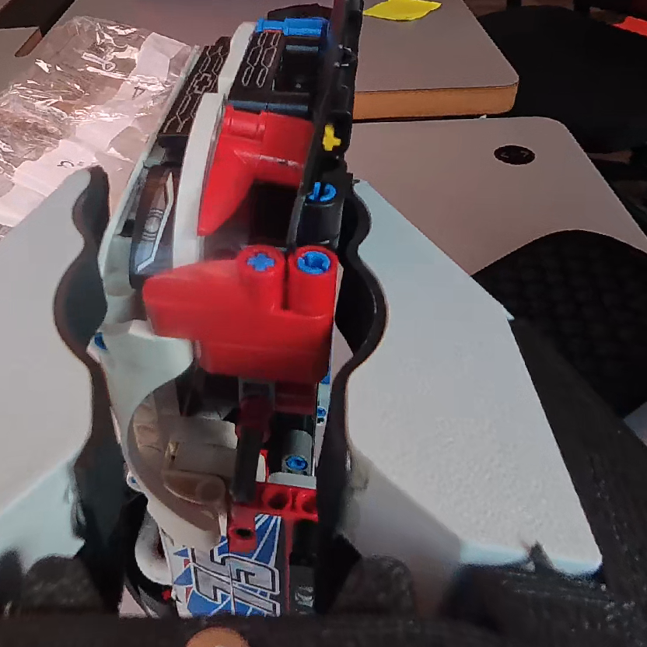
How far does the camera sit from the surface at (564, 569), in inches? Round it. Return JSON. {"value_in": 3}
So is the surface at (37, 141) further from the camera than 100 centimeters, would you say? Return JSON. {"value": false}
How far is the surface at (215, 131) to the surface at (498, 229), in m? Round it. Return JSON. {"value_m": 0.45}
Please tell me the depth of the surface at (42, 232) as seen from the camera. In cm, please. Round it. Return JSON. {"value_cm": 10}
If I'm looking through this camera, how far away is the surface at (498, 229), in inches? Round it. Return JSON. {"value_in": 21}
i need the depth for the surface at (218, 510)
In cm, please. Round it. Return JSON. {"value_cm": 14}
